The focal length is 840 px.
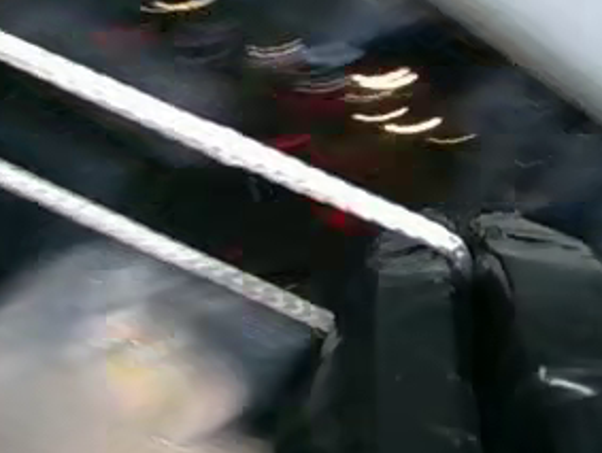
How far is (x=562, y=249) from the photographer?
80 millimetres

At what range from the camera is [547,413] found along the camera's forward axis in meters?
0.060

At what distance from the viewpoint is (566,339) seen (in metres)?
0.065

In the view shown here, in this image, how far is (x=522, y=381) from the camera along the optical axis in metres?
0.064

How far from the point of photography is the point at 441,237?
87 mm

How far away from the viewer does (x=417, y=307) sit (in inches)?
2.87
